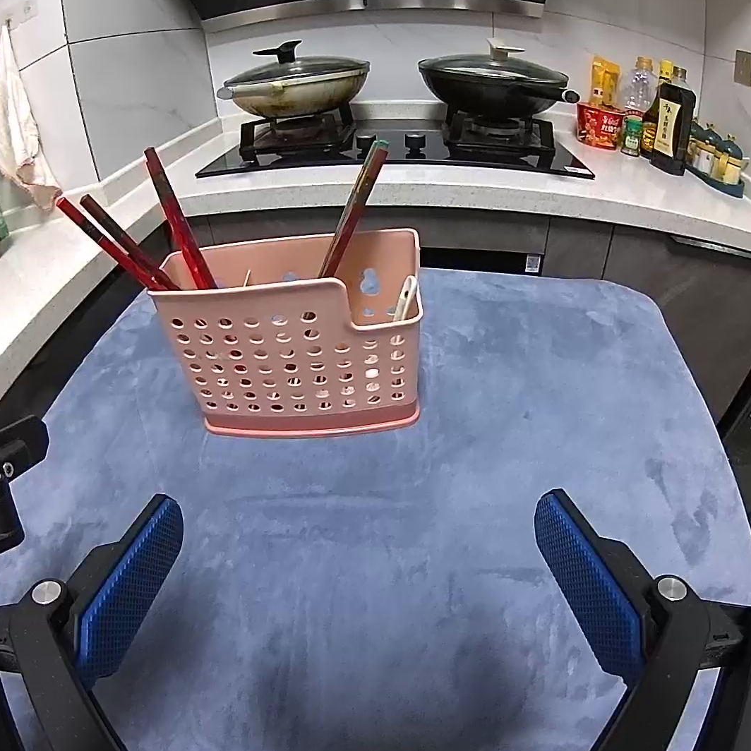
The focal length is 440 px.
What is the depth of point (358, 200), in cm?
26.8
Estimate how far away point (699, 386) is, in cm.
82.8
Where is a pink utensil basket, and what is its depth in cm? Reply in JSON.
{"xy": [288, 353], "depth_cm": 30.2}
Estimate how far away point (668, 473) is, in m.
0.298
